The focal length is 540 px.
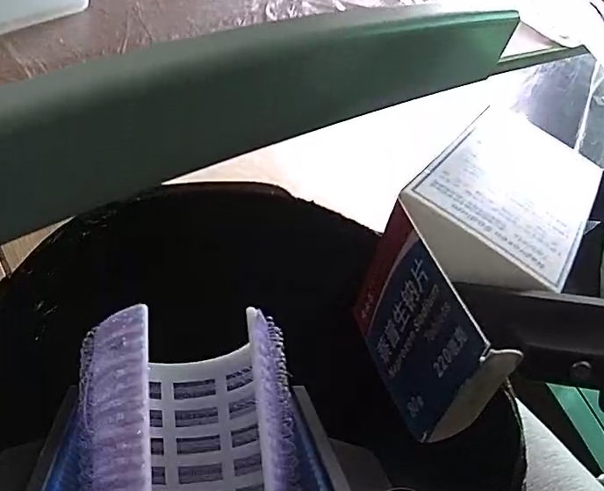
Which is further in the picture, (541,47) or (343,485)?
(541,47)

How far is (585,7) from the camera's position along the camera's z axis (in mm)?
320

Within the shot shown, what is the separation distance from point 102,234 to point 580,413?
3.061ft

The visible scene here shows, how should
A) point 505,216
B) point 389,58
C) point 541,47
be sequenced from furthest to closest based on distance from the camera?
1. point 541,47
2. point 389,58
3. point 505,216

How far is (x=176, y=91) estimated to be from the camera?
0.12m

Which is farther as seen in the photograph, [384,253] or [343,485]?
[384,253]

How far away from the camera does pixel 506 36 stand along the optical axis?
0.20m

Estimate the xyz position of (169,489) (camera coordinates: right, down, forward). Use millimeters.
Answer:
(-21, 41, 83)

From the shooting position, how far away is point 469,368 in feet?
0.36

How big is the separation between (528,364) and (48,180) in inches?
4.37

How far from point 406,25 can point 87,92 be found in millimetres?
102

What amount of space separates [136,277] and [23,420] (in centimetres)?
8.2

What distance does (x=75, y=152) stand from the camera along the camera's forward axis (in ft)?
0.36

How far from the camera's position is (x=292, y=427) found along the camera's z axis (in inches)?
3.91

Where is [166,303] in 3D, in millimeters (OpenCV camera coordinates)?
(-63, 27, 245)

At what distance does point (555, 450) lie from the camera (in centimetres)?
28.7

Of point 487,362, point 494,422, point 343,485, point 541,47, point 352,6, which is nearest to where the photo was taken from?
point 343,485

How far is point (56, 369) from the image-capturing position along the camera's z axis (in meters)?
0.20

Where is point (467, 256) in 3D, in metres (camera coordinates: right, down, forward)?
(0.038, 0.002, 0.120)

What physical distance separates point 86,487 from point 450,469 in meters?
0.18

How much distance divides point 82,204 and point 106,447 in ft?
0.21

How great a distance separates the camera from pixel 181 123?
12.4 cm

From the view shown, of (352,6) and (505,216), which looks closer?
(505,216)
